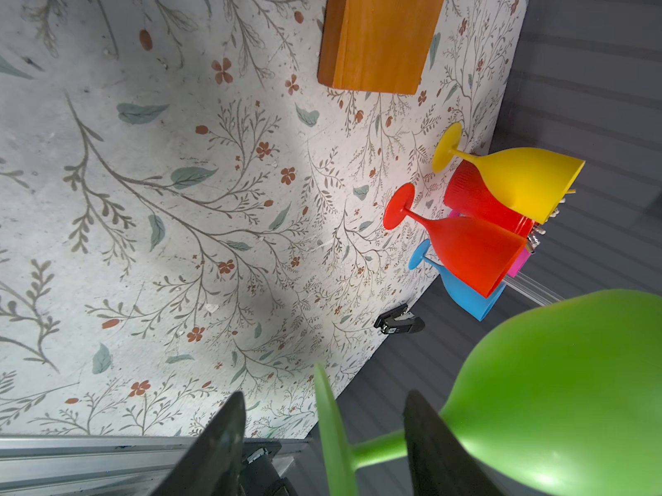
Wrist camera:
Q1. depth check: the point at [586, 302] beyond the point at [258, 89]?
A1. no

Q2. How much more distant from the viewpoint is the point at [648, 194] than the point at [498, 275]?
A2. Roughly 0.166 metres farther from the camera.

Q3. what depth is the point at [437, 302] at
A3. 0.897 metres, roughly.

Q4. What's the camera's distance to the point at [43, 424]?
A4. 0.204 metres or so.

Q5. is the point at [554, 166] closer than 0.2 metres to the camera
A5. no

